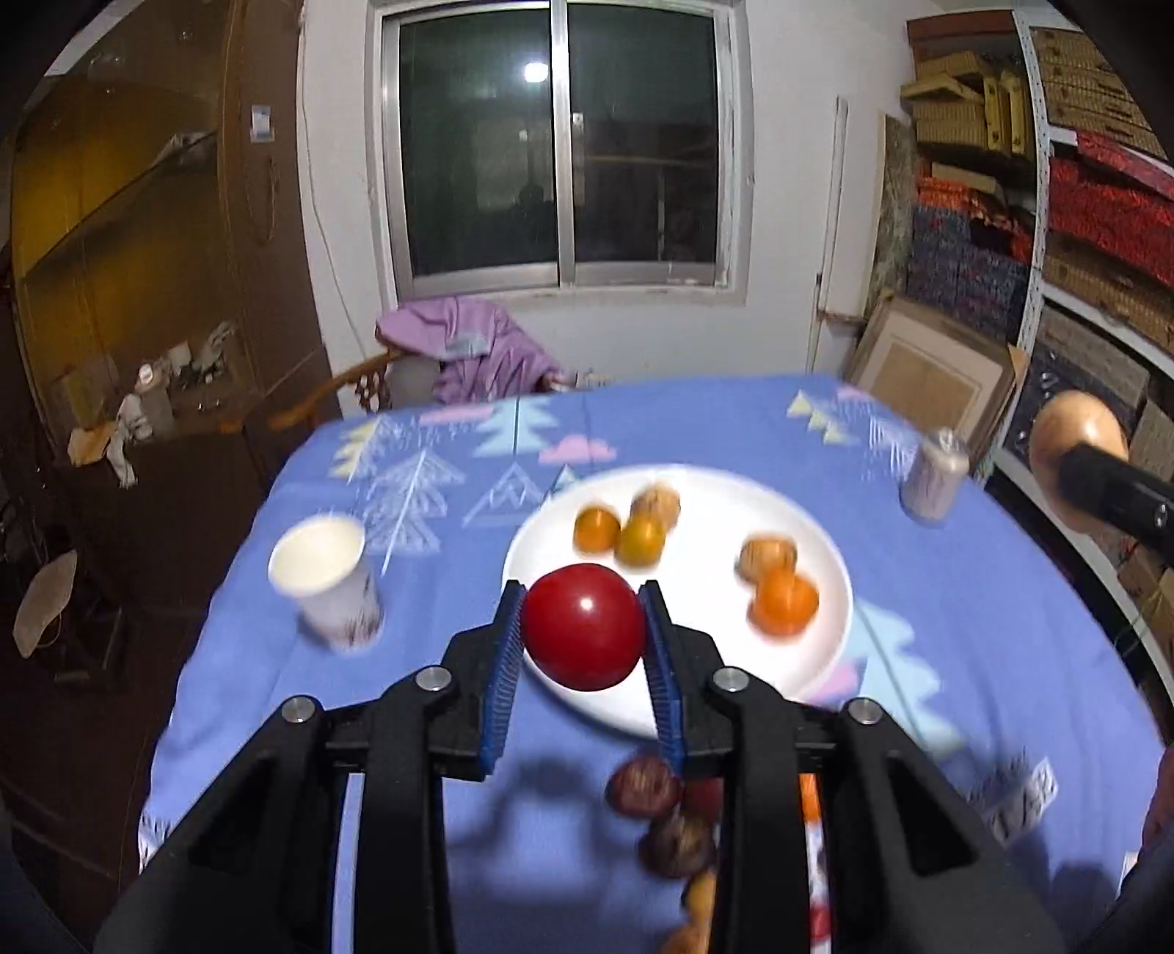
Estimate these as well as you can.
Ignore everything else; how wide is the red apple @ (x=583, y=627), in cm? 3.0
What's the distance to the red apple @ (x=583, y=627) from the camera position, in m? 0.102
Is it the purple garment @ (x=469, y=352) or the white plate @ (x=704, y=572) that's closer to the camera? white plate
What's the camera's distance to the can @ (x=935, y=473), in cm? 35.6
